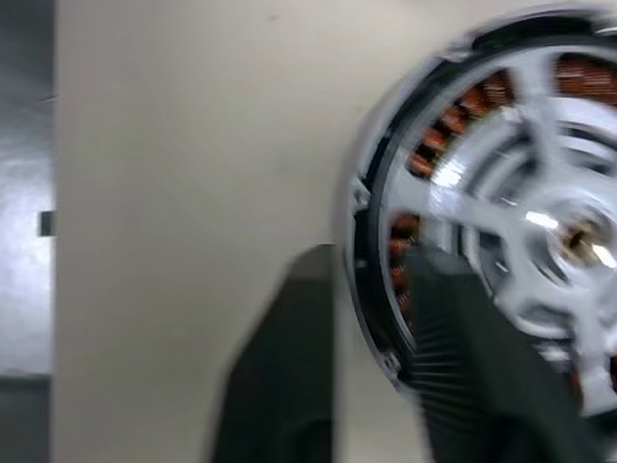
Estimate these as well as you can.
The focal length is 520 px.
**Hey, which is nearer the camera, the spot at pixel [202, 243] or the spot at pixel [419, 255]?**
The spot at pixel [419, 255].

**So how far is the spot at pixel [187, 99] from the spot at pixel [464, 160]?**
About 6.6 cm.

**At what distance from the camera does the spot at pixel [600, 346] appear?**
About 10.3 cm.

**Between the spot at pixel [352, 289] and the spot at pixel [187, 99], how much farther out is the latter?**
About 2.0 cm.

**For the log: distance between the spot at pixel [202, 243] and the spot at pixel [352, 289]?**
About 3.8 cm.

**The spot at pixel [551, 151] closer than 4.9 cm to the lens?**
No.

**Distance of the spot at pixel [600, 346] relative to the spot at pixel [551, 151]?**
About 4.0 cm.

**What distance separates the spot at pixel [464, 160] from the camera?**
About 10.2 cm.

